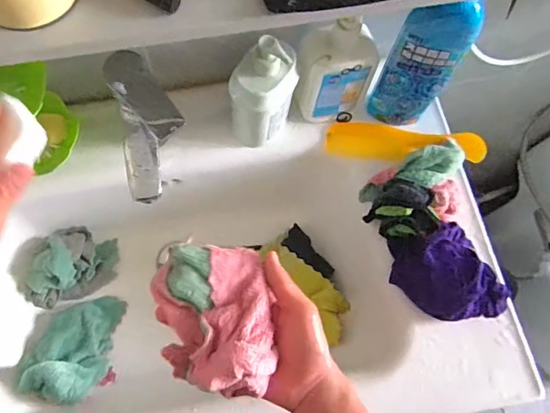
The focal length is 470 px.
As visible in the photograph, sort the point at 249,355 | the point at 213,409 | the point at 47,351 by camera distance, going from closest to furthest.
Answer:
1. the point at 249,355
2. the point at 213,409
3. the point at 47,351

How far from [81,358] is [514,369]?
52.6 cm

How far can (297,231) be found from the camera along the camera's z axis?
68.1cm

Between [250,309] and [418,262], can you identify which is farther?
[418,262]

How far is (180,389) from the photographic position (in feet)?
1.973

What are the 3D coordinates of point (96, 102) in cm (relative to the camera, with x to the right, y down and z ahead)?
(-24.5, -14.1, 62.1)

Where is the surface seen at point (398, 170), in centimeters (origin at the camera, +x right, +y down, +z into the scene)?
(14.9, -4.4, 59.2)

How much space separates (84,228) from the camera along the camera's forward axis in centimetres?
66.0

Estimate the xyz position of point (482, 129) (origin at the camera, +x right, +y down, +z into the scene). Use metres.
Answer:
(0.404, -0.152, 0.965)

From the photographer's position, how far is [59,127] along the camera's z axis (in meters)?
0.551

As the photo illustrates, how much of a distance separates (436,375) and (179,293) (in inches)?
12.98

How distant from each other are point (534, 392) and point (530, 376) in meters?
0.017

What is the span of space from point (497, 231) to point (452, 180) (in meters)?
0.777

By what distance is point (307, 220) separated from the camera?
69.8cm

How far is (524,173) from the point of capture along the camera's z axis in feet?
3.745

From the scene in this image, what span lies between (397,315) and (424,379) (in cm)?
7.5

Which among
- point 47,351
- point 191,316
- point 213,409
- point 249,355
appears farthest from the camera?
point 47,351

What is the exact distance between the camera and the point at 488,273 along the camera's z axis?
546 millimetres

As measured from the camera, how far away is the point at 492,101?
0.870m

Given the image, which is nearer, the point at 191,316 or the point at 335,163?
the point at 191,316

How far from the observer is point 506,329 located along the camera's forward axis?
571 mm

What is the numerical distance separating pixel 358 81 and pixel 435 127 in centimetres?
13.9
